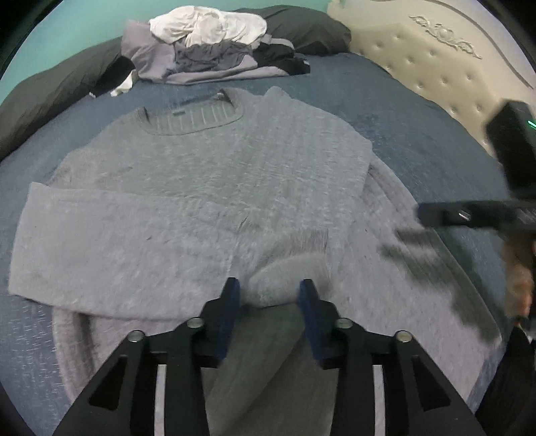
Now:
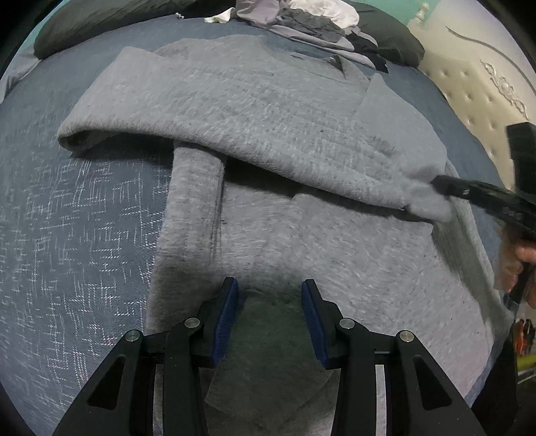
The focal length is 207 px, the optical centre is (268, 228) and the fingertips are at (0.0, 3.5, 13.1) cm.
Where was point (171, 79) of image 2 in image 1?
[53, 220]
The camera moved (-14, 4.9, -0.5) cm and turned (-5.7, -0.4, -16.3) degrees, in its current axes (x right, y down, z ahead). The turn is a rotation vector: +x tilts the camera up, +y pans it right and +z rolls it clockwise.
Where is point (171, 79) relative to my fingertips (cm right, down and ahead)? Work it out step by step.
Same point in image 1: (53, 220)
Lens distortion: too large to triangulate
Depth ≈ 13.7 cm
Right of the camera ≈ -9.0 cm
Down from the camera ≈ -13.7 cm
Offset = (right, down, depth) - fingertips = (-9.0, -13.7, 13.7) - (0.0, 3.5, 13.1) = (-9.0, -17.2, 0.6) cm
Would closing now pinch that exact spot? no
